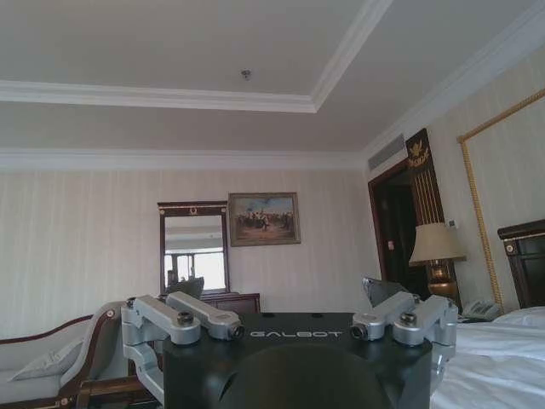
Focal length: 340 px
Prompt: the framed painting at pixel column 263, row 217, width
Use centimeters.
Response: Somewhere near 78.3 centimeters.

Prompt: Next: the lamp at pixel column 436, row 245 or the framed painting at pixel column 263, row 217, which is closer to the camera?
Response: Should be the lamp.

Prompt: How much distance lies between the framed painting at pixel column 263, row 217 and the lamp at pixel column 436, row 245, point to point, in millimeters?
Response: Looks like 1812 millimeters.

